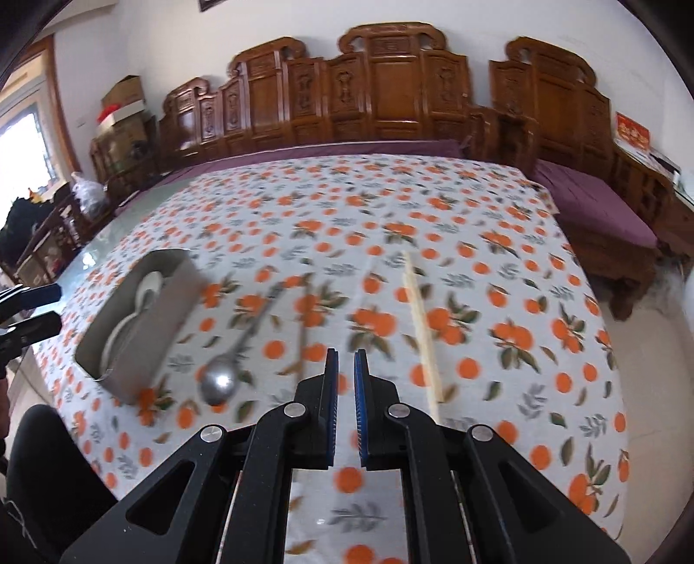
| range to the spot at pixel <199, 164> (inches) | 58 |
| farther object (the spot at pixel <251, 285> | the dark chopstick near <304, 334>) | spot at pixel <251, 285> |
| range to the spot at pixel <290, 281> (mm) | 314 |
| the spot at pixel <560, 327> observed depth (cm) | 21 |
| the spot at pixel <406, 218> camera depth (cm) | 38 |
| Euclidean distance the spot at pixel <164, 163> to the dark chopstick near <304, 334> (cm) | 220 |
